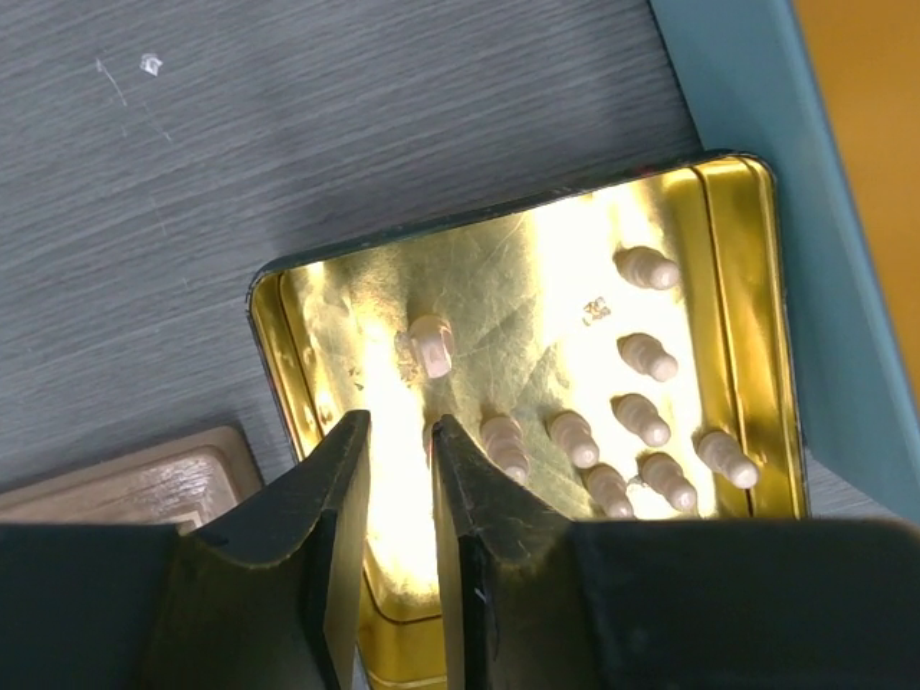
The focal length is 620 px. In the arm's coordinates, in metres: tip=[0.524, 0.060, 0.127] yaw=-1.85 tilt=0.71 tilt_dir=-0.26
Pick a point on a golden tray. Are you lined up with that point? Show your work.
Golden tray: pixel (508, 266)
Spot straight below the gripper: (406, 353)
Error right in the image ≈ 0.040 m
Error up in the image ≈ 0.034 m
Image right, in the arm's axes = (cos(yaw), sin(yaw)) = (cos(-1.85), sin(-1.85)) = (-0.276, -0.961)
Image up, in the arm's axes = (-sin(yaw), cos(yaw)) = (0.961, -0.276)
Move = error right × image right + error up × image up = 0.040 × (-0.276, -0.961) + 0.034 × (0.961, -0.276) = (0.022, -0.048) m
Target = tip + move = (0.524, 0.060) + (0.022, -0.048) = (0.546, 0.012) m
Length of the move = √(0.022² + (-0.048)²) = 0.053 m
Lined up (within 0.02 m)? 0.053 ≥ 0.02, so no
